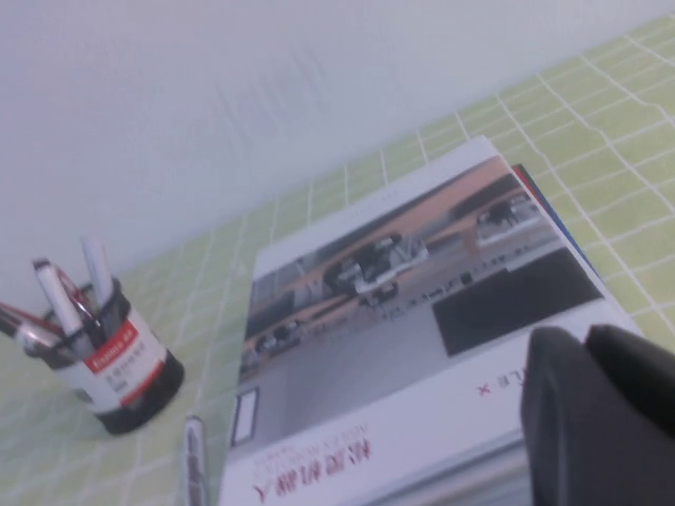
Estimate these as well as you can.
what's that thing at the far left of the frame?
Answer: a black cup holding markers
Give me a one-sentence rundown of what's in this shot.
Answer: A tilted view of a table with a green grid-patterned surface, holding a large printed box or booklet, a black cup of markers and a loose marker, with a dark gripper part at the lower right.
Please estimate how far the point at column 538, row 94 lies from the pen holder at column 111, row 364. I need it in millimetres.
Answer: 509 millimetres
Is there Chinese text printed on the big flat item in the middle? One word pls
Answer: Yes
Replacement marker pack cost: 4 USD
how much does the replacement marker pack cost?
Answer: 4 USD
